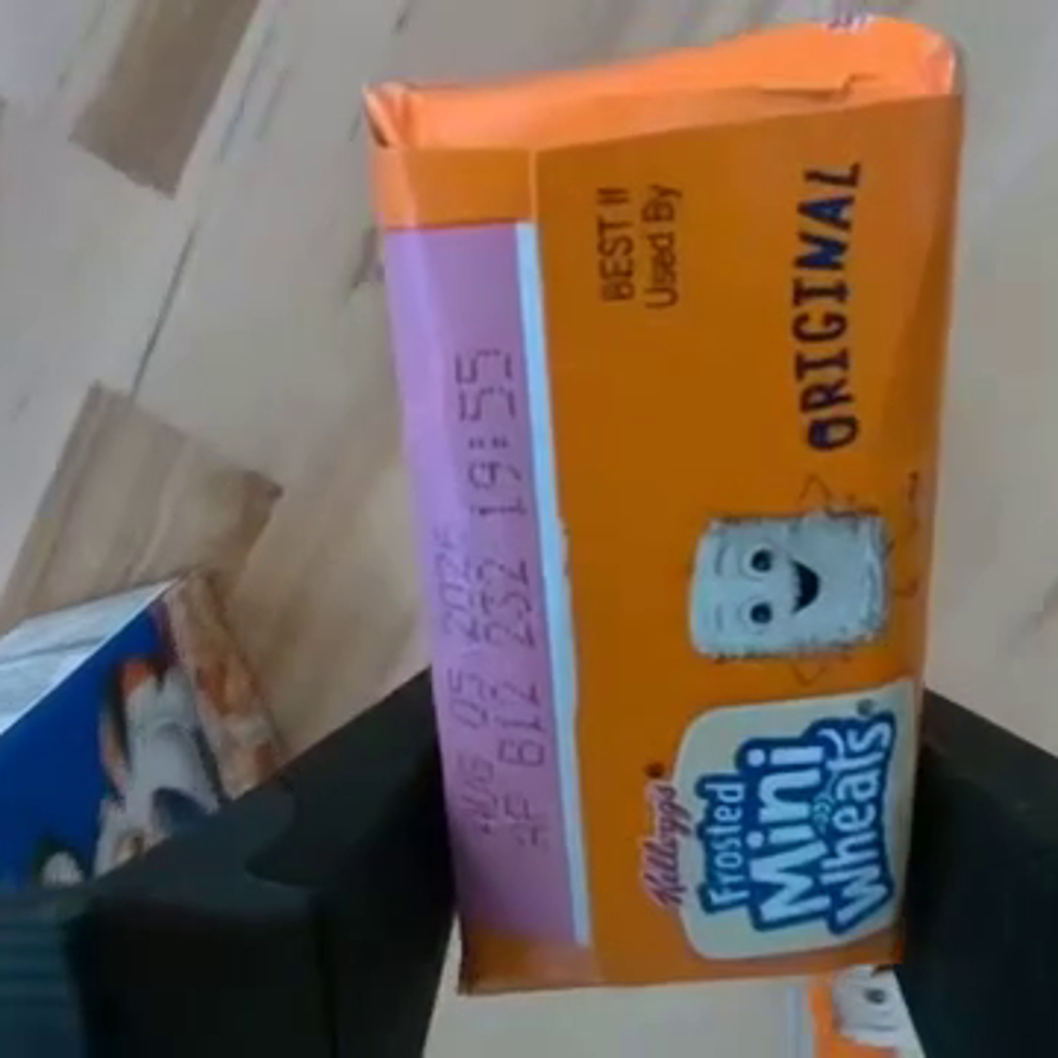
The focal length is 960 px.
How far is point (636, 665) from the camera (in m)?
0.067
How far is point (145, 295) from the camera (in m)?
0.187
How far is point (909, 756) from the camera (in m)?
0.072
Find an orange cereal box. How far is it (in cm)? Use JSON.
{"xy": [659, 504], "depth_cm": 6.3}
